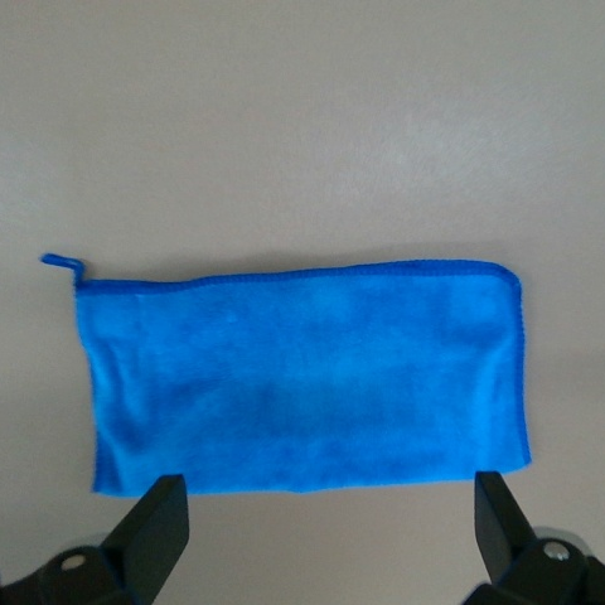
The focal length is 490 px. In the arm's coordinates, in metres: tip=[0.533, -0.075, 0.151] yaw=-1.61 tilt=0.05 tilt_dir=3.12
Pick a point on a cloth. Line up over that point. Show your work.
Cloth: pixel (364, 374)
Spot straight below the gripper: (344, 358)
Offset right in the image ≈ 0.013 m
Offset up in the image ≈ -0.011 m
Image right, in the arm's axes = (cos(yaw), sin(yaw)) = (cos(-1.61), sin(-1.61)) = (-0.039, -0.999)
Image up, in the arm's axes = (-sin(yaw), cos(yaw)) = (0.999, -0.039)
Move = offset right × image right + offset up × image up = 0.013 × (-0.039, -0.999) + (-0.011) × (0.999, -0.039) = (-0.011, -0.013) m
New position = tip + move = (0.533, -0.075) + (-0.011, -0.013) = (0.522, -0.088) m
Length of the move = √((-0.011)² + (-0.013)²) = 0.017 m
Lined up already (within 0.02 m)? 0.017 < 0.02, so yes
